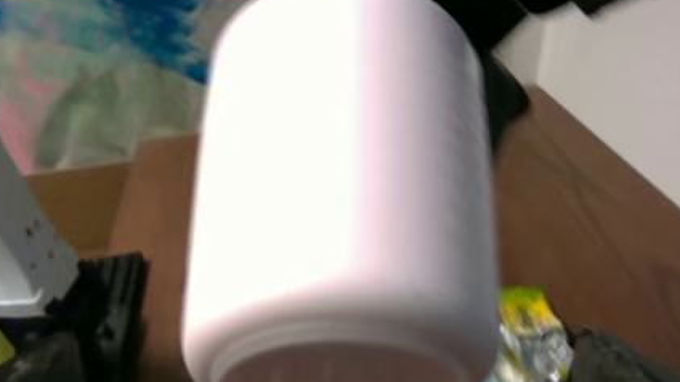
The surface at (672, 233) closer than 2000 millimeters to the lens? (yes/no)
Yes.
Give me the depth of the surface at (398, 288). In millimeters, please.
The depth is 90 millimeters.
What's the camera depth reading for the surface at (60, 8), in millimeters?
848 millimeters.
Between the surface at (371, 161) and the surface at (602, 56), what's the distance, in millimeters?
Close to 885 millimeters.
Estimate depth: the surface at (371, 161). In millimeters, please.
Its depth is about 96 millimeters.
